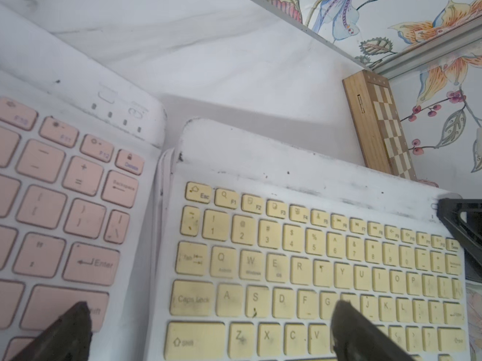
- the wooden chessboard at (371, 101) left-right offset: right 8.6 in
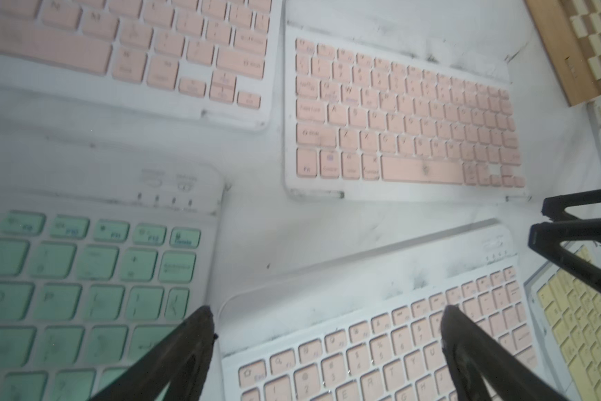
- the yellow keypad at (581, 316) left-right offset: right 9.8 in
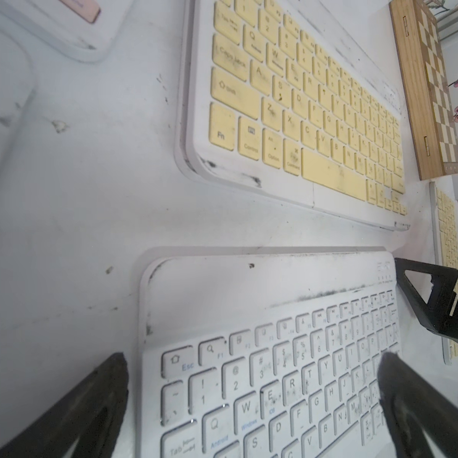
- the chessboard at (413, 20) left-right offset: right 8.4 in
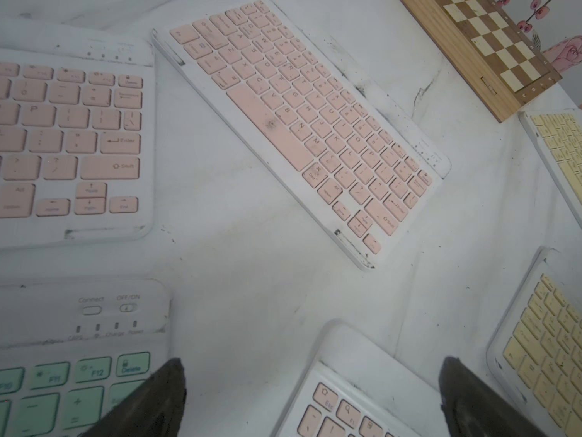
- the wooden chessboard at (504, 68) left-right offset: right 8.6 in
